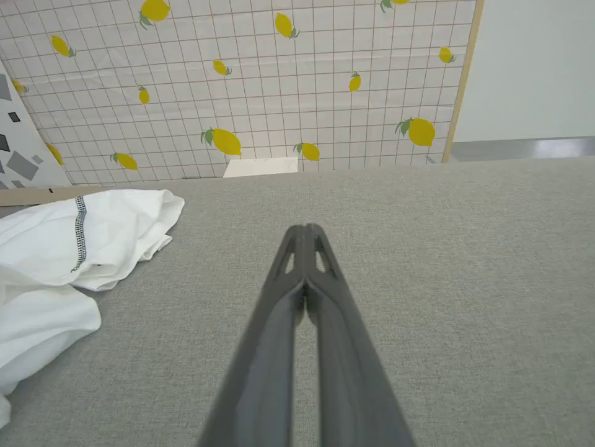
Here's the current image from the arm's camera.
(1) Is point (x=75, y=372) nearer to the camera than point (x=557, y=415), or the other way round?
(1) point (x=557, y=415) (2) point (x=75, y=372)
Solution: 1
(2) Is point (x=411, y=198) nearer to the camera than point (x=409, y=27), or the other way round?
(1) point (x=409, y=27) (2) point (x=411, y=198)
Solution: 2
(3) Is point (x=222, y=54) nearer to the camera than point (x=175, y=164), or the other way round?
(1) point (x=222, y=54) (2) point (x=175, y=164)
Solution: 1
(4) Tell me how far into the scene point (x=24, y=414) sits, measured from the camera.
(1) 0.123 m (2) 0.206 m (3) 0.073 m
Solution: 2
